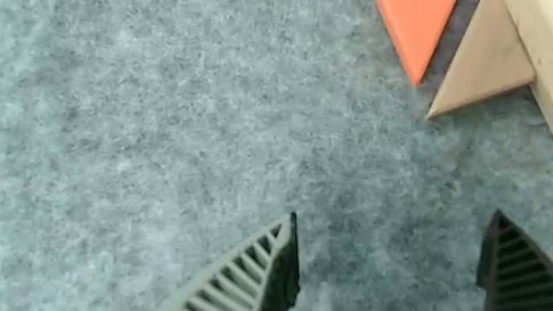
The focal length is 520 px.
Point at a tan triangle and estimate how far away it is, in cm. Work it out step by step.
Position in the image: (482, 59)
Edge pixels: (458, 48), (532, 82)
Size in pixels = √((532 - 458)² + (82 - 48)²) = 81 px
Physical size ≈ 2.2 cm
Distance = focal length · physical size / size in pixels = 520 · 2.2 / 81 = 14.1 cm
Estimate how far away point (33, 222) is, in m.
0.135
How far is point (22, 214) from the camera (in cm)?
13.5
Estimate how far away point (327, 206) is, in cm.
13.7
